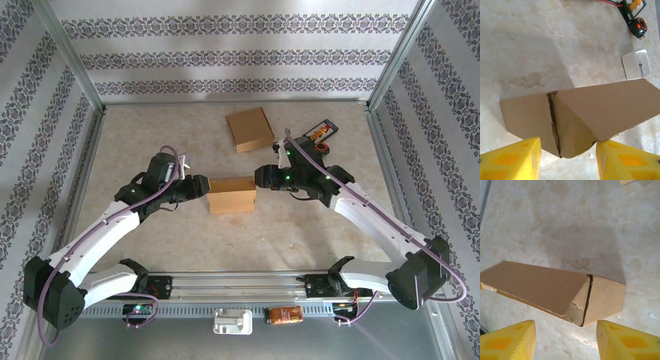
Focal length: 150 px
- Can you estimate how far the box at (546, 287) is from point (529, 250)?
Options: 0.302 metres | 0.495 metres
- 0.302 metres
- What's the range from the camera to point (572, 352)?
Options: 0.145 metres | 0.303 metres | 0.632 metres | 1.316 metres
- 0.303 metres
- what is distance of the box at (546, 287) to the camera
Options: 0.081 metres | 0.141 metres
- 0.141 metres
- Let me know the depth of point (519, 305).
Options: 0.100 metres | 0.202 metres | 0.050 metres | 0.408 metres
- 0.408 metres
- Depth reading at point (529, 250)?
Options: 0.419 metres | 0.744 metres | 1.323 metres
- 0.419 metres
- Tell me the distance between the camera and point (571, 312).
Options: 0.189 metres | 0.122 metres
- 0.122 metres
- Distance between point (571, 312) and point (529, 230) please
Options: 0.365 metres | 0.250 metres | 0.171 metres | 0.533 metres
- 0.365 metres
- Which has the lower depth value, point (540, 241) or point (546, 329)?
Options: point (540, 241) | point (546, 329)
- point (546, 329)
